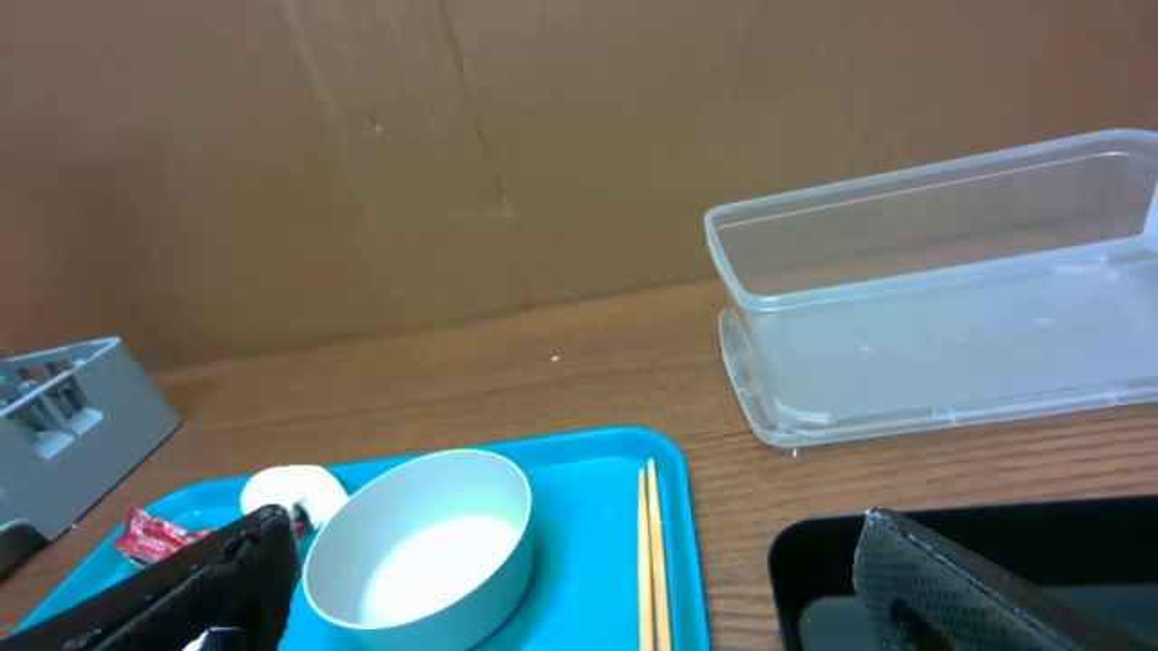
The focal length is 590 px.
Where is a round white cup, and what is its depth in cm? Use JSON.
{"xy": [420, 552], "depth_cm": 34.8}
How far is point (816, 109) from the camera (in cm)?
53.7
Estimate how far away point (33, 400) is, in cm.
47.2
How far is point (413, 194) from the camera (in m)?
0.609
